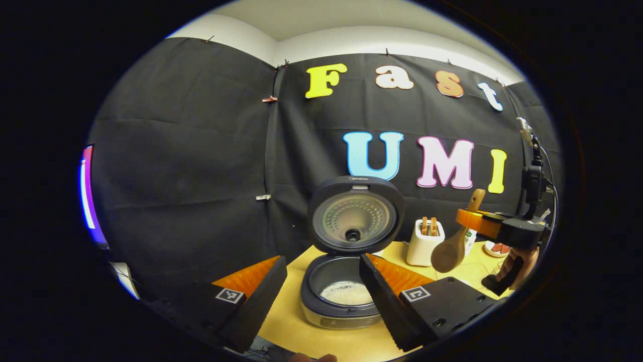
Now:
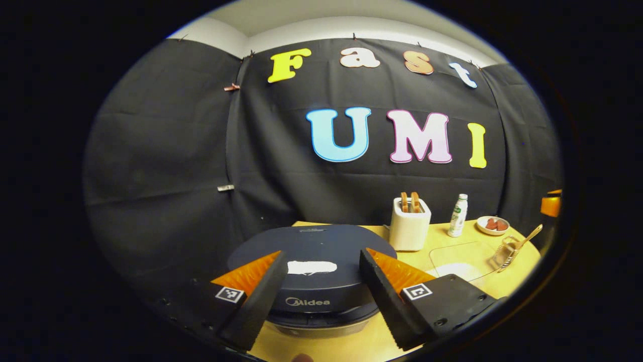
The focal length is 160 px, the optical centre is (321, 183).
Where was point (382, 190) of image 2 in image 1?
[406, 211]
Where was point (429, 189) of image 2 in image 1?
[448, 212]
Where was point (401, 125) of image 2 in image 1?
[430, 152]
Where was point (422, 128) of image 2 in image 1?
[448, 155]
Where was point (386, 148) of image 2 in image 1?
[414, 172]
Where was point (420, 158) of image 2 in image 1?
[443, 183]
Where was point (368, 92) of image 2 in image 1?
[402, 115]
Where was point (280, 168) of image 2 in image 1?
[316, 184]
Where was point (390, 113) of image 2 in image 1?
[420, 140]
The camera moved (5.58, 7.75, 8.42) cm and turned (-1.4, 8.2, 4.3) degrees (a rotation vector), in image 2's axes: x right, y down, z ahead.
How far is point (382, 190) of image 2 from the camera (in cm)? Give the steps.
Same point in image 1: (406, 211)
Lens distortion: too large to triangulate
Estimated depth ≈ 75.6 cm
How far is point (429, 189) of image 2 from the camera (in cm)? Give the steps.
Same point in image 1: (448, 212)
Lens distortion: too large to triangulate
Estimated depth ≈ 69.1 cm
